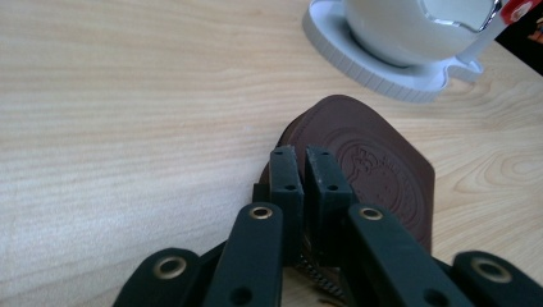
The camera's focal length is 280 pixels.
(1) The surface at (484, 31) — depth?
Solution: 12.7 in from the camera.
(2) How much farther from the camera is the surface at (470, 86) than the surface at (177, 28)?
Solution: 5.6 in behind.
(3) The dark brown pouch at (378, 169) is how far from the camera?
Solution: Its depth is about 6.3 in.
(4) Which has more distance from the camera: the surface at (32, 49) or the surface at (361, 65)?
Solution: The surface at (361, 65) is the more distant one.
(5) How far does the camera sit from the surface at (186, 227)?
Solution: Estimated at 4.8 in.
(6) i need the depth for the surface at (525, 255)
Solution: About 7.4 in from the camera.
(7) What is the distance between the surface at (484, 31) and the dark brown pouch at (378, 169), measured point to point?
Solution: Approximately 11.5 in.
